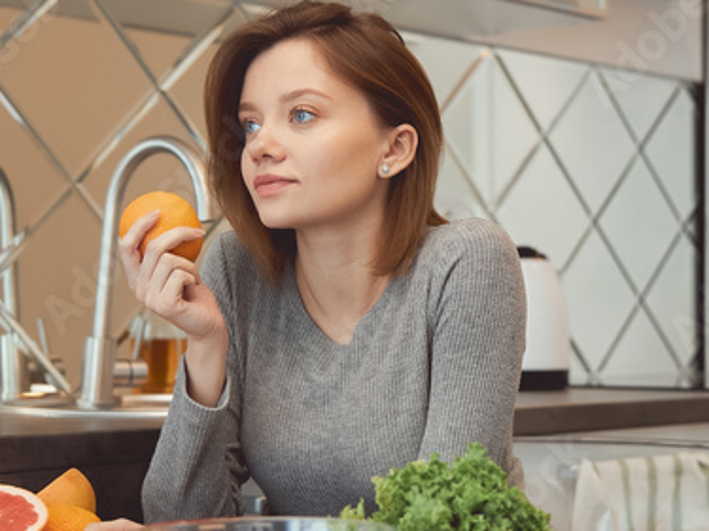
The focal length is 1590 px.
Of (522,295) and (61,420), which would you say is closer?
(522,295)

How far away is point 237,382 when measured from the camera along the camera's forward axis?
174 cm

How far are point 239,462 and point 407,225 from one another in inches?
12.5

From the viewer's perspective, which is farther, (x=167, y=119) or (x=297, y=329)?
(x=167, y=119)

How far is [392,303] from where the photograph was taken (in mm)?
1700

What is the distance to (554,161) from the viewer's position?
11.1 ft

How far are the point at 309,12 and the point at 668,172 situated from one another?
6.71ft

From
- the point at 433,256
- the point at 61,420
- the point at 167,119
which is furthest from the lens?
the point at 167,119

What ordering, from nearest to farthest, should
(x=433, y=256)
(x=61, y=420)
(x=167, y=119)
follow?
1. (x=433, y=256)
2. (x=61, y=420)
3. (x=167, y=119)

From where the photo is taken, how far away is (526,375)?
276 centimetres

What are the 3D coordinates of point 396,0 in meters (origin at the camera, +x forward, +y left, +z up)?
(2.81, -0.07, 0.46)

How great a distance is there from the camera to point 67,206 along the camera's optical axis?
2.58m

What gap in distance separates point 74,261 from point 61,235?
0.05 m

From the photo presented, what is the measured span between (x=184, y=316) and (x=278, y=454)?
0.73ft

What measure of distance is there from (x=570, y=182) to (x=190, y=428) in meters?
1.92

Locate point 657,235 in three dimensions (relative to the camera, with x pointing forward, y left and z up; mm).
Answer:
(3600, -692, 70)

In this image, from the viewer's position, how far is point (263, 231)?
5.78ft

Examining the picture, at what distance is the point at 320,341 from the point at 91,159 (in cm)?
100

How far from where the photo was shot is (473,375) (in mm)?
1620

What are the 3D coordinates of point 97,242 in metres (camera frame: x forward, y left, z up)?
(2.63, 0.41, 0.04)

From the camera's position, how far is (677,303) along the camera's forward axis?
363cm

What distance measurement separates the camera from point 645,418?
2.53 m
